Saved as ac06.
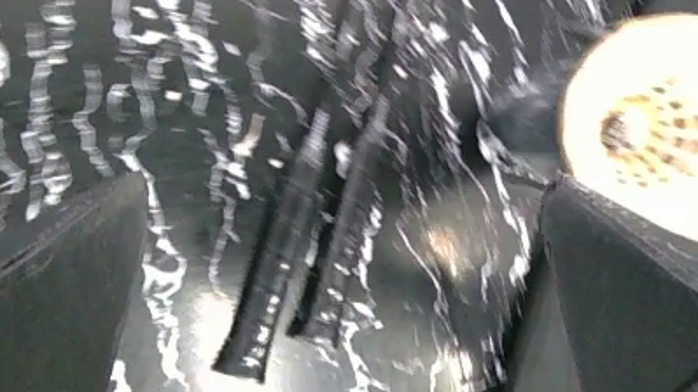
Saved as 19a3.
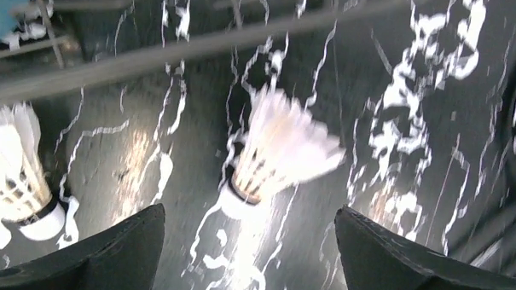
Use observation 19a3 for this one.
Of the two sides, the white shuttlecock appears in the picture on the left.
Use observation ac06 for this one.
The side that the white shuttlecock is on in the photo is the right.
